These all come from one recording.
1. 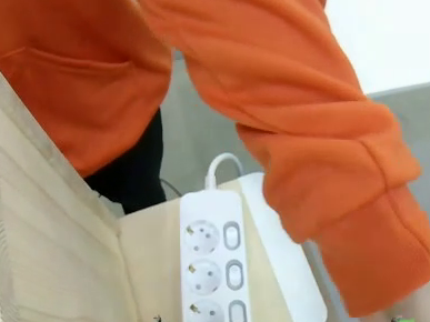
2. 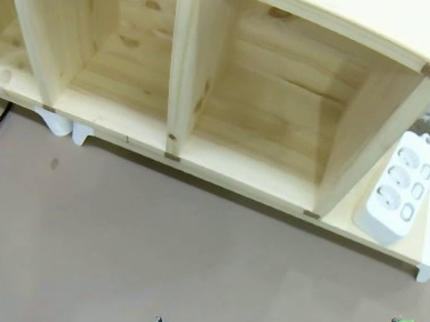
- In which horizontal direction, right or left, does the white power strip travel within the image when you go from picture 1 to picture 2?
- right
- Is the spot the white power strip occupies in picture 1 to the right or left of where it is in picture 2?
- left
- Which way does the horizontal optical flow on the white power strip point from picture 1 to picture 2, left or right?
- right
